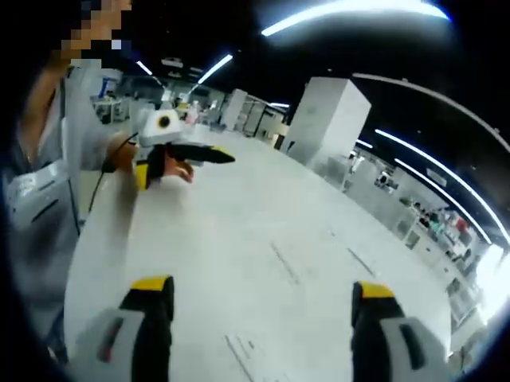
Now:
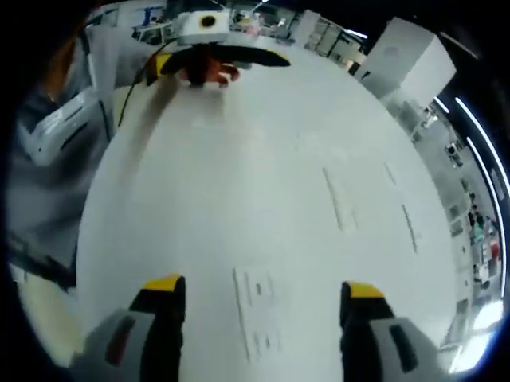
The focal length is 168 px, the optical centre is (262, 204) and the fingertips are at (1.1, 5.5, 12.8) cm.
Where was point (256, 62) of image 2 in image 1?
[206, 160]
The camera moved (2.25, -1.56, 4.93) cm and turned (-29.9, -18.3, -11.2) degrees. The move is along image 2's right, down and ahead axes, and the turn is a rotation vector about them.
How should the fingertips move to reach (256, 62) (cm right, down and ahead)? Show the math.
In image 1: (206, 160)
Lens distortion: too large to triangulate
Depth by eye ≈ 17.5 cm
Right of the camera ≈ -0.9 cm
Down from the camera ≈ -20.3 cm
Offset = (right, down, depth) − fingertips = (-0.9, -20.3, 17.5) − (1.1, 5.5, 12.8) = (-2.0, -25.8, 4.7) cm
If I closed now, would that point be between the fingertips? no
